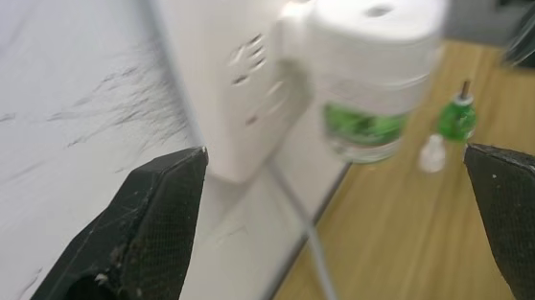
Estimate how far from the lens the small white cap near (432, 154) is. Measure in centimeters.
Roughly 41.9 cm.
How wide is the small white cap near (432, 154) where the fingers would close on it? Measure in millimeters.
Roughly 27 mm.
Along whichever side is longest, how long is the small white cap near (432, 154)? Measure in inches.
Roughly 1.6 in.
